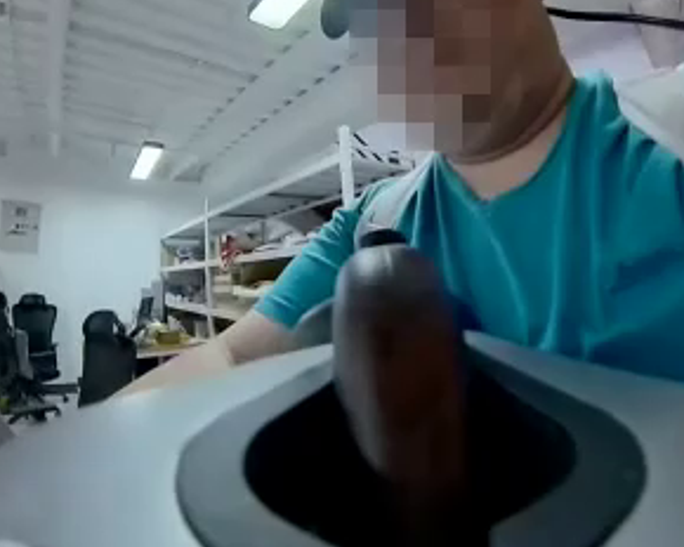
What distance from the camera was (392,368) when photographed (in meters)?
0.080

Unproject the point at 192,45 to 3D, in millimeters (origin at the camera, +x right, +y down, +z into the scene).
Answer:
(-1154, -1574, 2143)

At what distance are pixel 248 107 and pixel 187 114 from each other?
69.0cm

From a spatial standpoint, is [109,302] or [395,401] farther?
[109,302]

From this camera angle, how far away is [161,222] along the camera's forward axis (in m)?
4.618

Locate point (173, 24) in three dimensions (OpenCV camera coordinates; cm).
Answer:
(-120.0, -157.1, 188.7)

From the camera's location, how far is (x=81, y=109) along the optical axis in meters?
2.893

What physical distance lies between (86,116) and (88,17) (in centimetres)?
168.1

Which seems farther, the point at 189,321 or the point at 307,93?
the point at 189,321

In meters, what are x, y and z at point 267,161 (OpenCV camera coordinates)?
(-0.785, -1.119, 3.503)

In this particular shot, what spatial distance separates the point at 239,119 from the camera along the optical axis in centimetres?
340.8

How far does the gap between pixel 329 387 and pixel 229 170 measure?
451.1 cm

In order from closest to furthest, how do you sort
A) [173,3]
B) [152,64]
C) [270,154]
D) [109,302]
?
1. [173,3]
2. [152,64]
3. [270,154]
4. [109,302]

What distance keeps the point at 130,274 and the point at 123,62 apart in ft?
9.152

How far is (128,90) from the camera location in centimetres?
267.8

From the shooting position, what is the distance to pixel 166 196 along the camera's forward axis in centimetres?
466.3

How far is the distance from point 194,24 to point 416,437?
2661 millimetres

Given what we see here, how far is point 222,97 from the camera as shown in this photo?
2981mm

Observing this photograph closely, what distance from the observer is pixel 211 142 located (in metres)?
3.987

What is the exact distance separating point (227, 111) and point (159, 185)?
1999 mm

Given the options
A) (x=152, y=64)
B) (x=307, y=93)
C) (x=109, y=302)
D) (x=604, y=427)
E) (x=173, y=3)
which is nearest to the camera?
(x=604, y=427)

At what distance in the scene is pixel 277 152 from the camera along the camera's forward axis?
10.907 ft

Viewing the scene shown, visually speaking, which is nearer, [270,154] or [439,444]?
[439,444]
